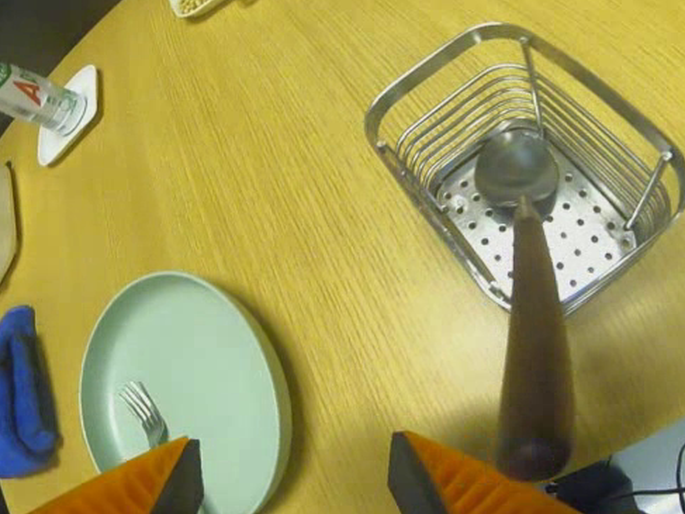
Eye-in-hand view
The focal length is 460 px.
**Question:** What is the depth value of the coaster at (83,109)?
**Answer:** 42.7 cm

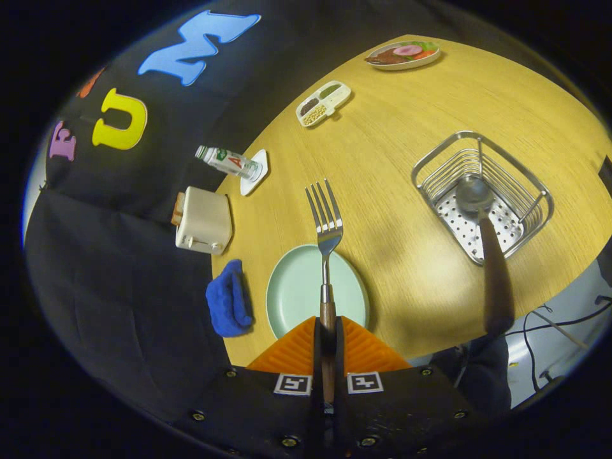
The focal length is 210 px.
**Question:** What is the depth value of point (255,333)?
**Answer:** 38.0 cm

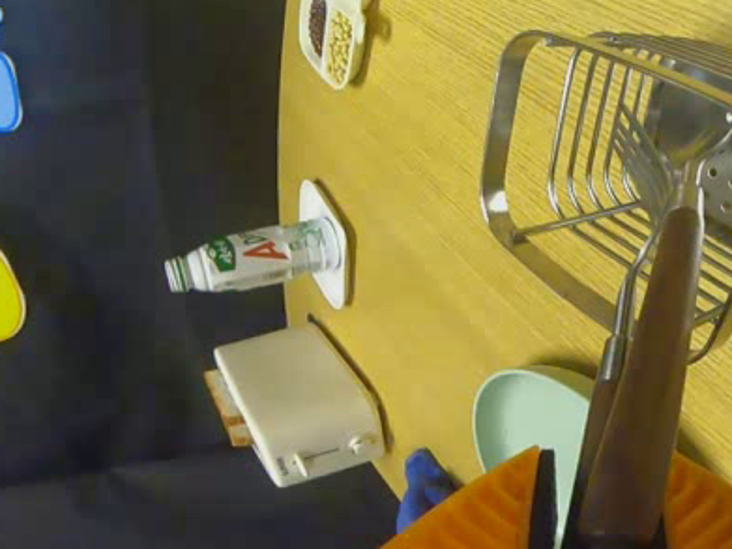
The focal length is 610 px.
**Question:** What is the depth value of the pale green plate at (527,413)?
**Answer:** 37.9 cm

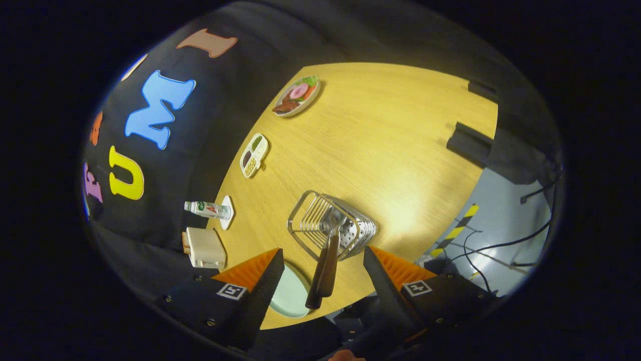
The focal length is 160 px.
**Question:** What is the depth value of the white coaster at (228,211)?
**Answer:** 52.4 cm

